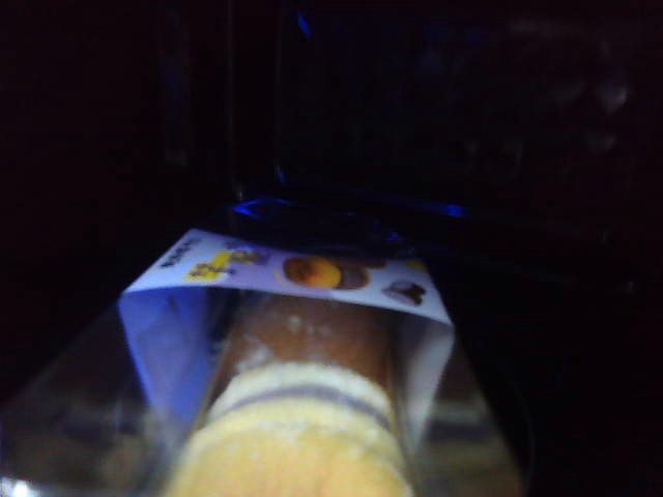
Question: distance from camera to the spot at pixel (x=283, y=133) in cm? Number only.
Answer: 34.7

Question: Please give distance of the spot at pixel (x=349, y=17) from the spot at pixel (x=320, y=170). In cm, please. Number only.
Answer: 10.5

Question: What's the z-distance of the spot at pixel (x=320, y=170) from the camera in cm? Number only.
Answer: 35.3

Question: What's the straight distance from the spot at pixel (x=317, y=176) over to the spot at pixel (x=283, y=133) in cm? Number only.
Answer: 4.0

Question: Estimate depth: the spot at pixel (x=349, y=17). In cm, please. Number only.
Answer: 31.1

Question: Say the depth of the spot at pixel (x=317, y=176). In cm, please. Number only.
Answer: 35.5

